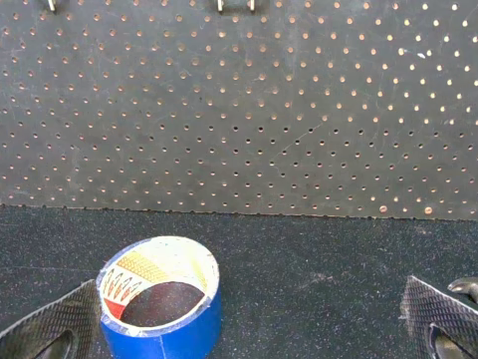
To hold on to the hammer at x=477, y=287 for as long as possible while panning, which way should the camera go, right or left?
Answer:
right
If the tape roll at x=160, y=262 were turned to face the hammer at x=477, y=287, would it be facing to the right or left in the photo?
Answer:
right
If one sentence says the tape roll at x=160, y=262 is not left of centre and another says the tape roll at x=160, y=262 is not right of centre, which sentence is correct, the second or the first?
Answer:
the second
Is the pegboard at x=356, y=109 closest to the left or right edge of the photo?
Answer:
right
